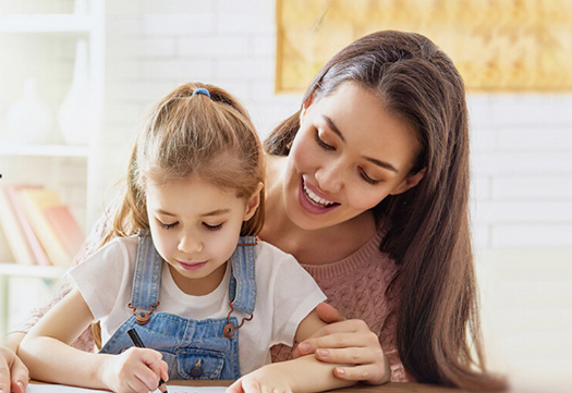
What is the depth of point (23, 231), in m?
2.44
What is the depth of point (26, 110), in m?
2.53
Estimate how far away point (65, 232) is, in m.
2.53
